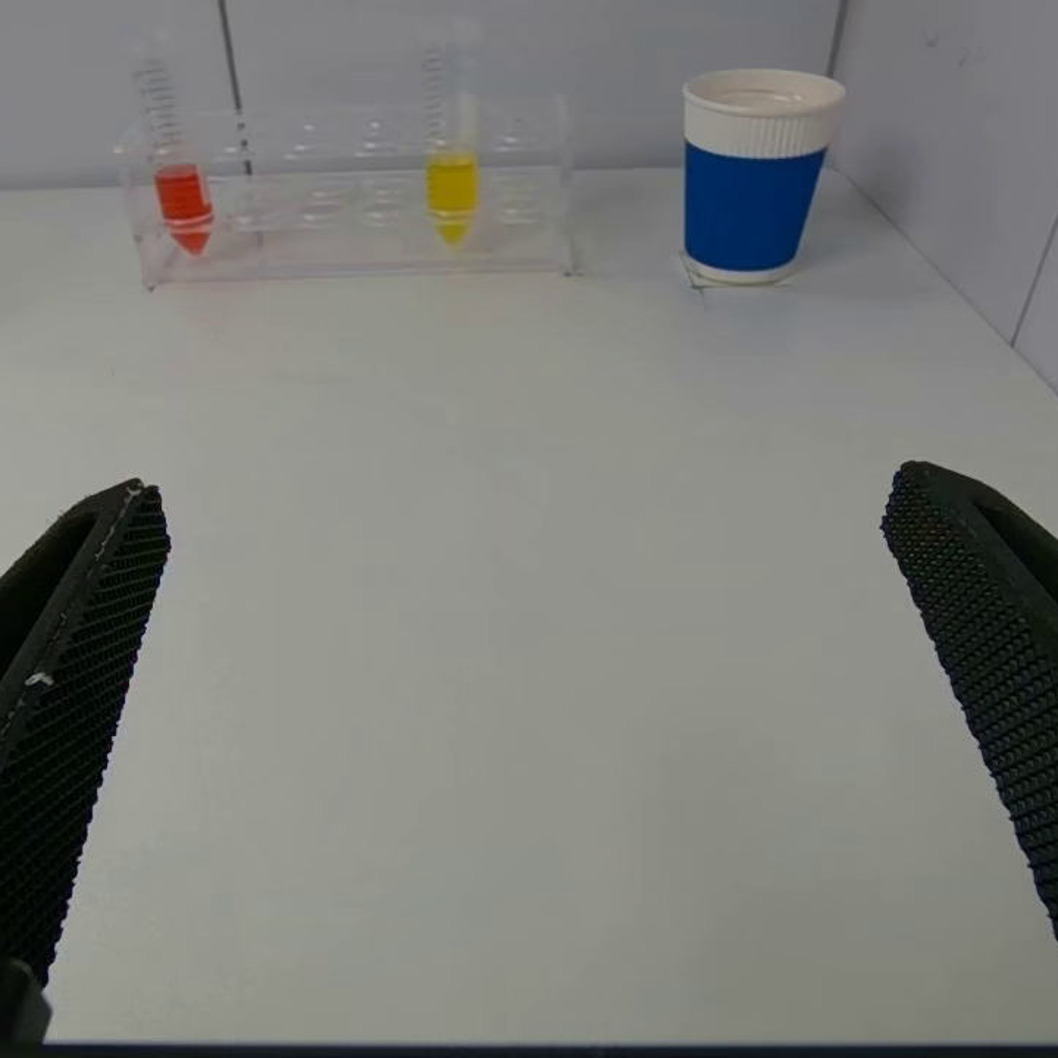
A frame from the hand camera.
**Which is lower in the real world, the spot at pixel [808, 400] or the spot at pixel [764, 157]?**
It's the spot at pixel [808, 400].

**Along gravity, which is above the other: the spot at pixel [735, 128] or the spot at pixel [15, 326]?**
It's the spot at pixel [735, 128].

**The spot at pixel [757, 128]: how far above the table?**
Its height is 81 millimetres.

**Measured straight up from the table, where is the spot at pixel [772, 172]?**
It's 61 millimetres up.

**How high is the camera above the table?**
The camera is at 213 millimetres.

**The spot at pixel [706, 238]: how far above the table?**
Its height is 23 millimetres.

